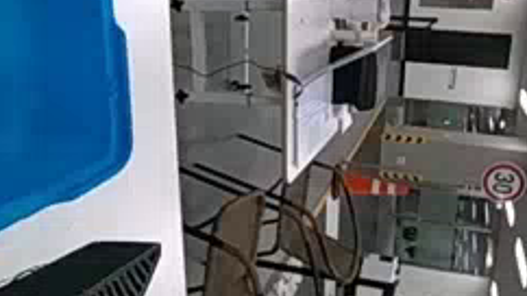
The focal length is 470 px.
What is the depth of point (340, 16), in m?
1.589
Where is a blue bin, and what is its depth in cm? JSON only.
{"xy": [35, 83], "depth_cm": 39.3}
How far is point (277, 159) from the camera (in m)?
3.338
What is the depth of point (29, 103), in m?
0.396
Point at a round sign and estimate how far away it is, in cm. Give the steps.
Location: (504, 179)
Edges: (484, 182), (525, 182)
Size in the image = 525 - 484 = 41 px
Real size ~ 42.2 cm
Distance = focal length * real size / size in the image = 470 * 42.2 / 41 = 483.8 cm
